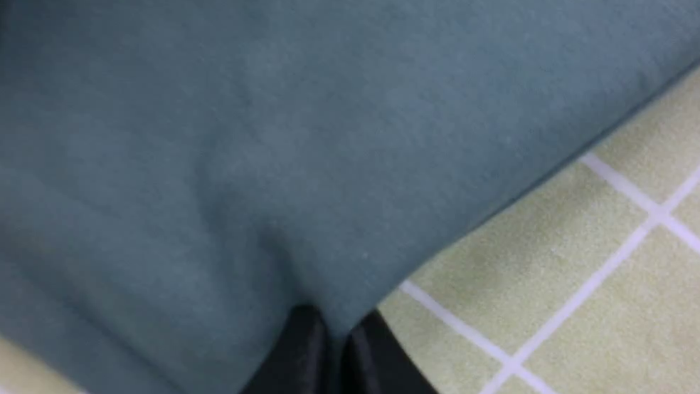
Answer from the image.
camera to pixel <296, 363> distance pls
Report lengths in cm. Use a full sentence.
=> Pixel <296, 363> appears at a camera distance of 9.2 cm.
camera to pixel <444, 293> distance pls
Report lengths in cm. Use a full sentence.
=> Pixel <444, 293> appears at a camera distance of 16.2 cm.
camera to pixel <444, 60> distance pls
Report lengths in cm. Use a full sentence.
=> Pixel <444, 60> appears at a camera distance of 13.3 cm.
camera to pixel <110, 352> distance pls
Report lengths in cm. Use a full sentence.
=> Pixel <110, 352> appears at a camera distance of 15.9 cm.
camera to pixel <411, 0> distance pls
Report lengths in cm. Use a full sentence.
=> Pixel <411, 0> appears at a camera distance of 13.4 cm.
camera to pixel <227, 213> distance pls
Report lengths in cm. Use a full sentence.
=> Pixel <227, 213> appears at a camera distance of 14.1 cm.
